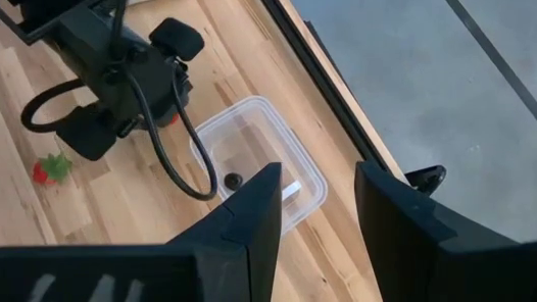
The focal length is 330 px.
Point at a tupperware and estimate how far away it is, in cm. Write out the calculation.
Location: (254, 155)
Opposite edges: (220, 196), (298, 140)
Size in the image = sqrt((298 - 220)^2 + (196 - 140)^2) = 96 px
True size ≈ 14.0 cm
Distance from the camera = focal length * true size / size in the image = 330 * 14.0 / 96 = 48.1 cm
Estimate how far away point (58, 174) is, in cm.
43.3
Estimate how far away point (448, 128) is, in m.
1.58
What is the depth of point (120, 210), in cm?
43.3
